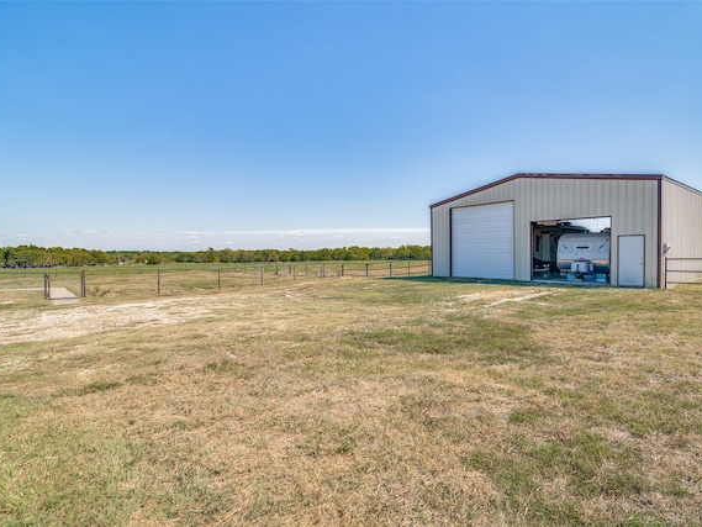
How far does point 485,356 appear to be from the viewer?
5.87 m

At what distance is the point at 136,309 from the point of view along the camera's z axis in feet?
41.1

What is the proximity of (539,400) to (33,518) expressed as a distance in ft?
14.6

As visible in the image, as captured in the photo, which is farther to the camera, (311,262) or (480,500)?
(311,262)

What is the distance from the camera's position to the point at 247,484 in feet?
9.21

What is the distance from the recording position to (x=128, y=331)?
8658 mm

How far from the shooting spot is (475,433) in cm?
342

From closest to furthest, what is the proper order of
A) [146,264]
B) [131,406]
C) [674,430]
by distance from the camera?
[674,430]
[131,406]
[146,264]

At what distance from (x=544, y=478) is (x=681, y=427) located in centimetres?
177

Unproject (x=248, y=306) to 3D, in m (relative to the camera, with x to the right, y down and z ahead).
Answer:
(-3.35, 1.43, 12.45)

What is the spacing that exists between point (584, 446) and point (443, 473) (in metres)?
1.31

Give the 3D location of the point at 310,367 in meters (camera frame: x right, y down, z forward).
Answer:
(-0.59, 1.53, 5.53)

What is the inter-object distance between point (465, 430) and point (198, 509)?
231cm

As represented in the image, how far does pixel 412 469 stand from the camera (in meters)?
2.90

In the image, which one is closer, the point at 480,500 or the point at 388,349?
the point at 480,500

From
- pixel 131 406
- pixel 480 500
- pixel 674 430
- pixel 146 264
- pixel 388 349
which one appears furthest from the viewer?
pixel 146 264

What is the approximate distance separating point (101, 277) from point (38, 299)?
84.8 feet

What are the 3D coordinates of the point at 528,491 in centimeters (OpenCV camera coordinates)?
(125, 160, 259)

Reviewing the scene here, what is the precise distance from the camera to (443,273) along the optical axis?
22.5m

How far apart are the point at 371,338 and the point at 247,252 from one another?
6777 cm

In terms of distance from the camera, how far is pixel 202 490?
275 centimetres

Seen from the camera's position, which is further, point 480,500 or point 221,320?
point 221,320

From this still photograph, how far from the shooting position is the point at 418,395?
14.3 feet
